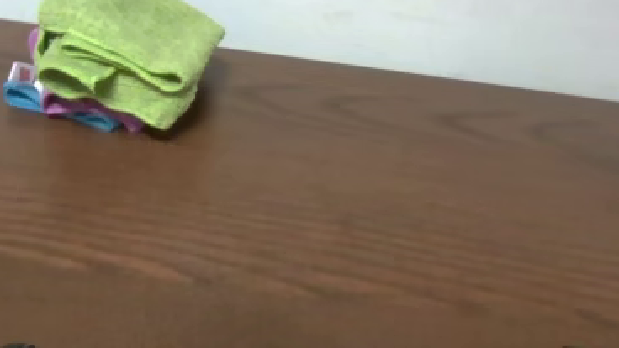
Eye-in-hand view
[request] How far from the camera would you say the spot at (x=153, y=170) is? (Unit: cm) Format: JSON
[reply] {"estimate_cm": 40.8}
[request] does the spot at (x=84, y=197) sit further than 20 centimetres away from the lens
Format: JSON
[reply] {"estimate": true}
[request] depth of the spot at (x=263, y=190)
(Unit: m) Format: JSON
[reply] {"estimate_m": 0.408}
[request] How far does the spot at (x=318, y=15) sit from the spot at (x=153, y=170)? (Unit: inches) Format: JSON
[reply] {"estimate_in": 11.9}
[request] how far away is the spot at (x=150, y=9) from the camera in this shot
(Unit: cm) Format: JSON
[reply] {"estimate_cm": 45.4}
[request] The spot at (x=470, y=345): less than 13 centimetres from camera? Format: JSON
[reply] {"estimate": false}
